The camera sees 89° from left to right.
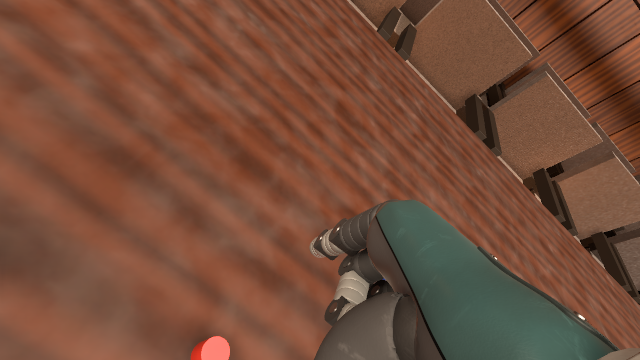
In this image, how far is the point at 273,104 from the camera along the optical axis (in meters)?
0.461

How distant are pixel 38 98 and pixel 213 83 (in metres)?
0.178

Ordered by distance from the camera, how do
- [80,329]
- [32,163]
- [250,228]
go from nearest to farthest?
[80,329] → [32,163] → [250,228]

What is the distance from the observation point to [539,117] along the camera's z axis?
5.456 ft

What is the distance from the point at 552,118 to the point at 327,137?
5.427 feet

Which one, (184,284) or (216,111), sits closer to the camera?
(184,284)

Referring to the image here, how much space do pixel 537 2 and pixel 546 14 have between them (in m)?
0.099

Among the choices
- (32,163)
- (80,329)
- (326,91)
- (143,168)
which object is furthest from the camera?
(326,91)

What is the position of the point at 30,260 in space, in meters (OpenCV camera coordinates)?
(-0.196, 0.055, 0.220)

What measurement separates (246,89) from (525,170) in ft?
6.283

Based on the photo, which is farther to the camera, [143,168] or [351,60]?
[351,60]

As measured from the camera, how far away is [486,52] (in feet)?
5.095

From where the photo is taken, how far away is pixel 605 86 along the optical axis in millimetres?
2195

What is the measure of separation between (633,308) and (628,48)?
1773 mm

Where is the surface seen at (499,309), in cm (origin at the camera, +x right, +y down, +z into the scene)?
(4.0, 2.9, 7.2)

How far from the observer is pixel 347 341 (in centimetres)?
9.5

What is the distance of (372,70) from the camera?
29.07 inches

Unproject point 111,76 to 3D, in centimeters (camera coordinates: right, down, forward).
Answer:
(-20.9, -10.4, 32.5)

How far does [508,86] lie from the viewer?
2.375m

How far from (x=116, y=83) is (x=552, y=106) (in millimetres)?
1892

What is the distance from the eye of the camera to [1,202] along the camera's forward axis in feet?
0.739

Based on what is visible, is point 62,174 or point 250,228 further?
point 250,228

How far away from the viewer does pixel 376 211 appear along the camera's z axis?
14.7cm
